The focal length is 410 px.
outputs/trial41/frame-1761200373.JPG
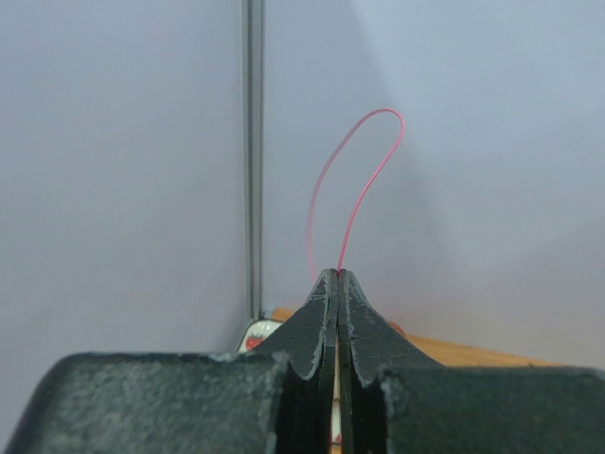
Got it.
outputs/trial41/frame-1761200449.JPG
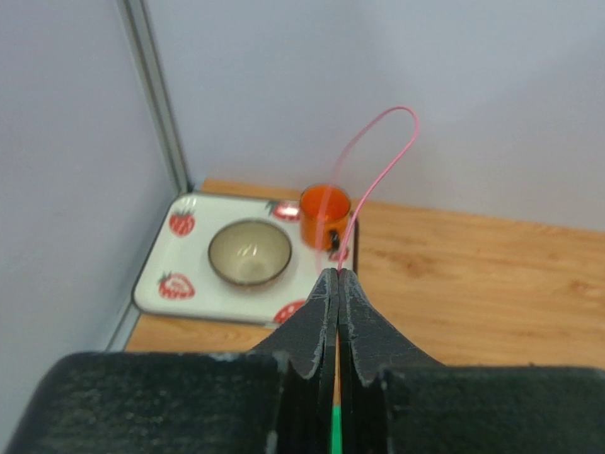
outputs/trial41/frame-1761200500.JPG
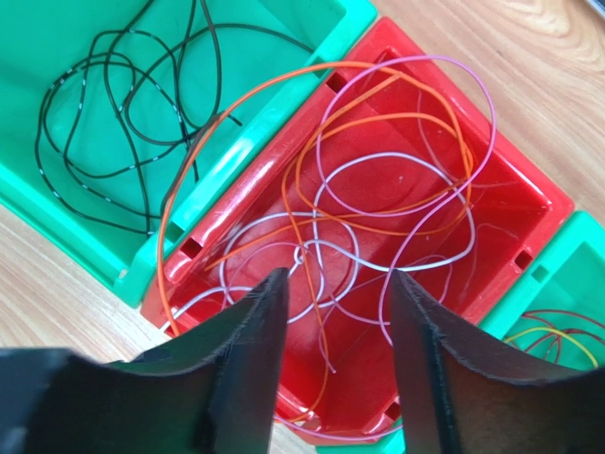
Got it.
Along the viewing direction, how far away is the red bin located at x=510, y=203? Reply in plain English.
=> Its depth is about 19.3cm.
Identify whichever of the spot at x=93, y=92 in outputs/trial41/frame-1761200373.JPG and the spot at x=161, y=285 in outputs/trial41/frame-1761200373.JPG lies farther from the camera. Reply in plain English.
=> The more distant is the spot at x=161, y=285 in outputs/trial41/frame-1761200373.JPG.
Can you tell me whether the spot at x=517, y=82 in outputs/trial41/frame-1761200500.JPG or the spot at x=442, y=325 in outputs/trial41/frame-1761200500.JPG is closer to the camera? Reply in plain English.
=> Looks like the spot at x=442, y=325 in outputs/trial41/frame-1761200500.JPG.
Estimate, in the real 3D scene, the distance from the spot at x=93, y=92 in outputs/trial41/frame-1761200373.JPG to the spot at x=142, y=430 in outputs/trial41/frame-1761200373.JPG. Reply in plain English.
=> 42.9cm or so.
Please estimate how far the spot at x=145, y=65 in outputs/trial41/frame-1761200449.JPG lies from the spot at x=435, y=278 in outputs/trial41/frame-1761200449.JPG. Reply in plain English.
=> I get 59.1cm.
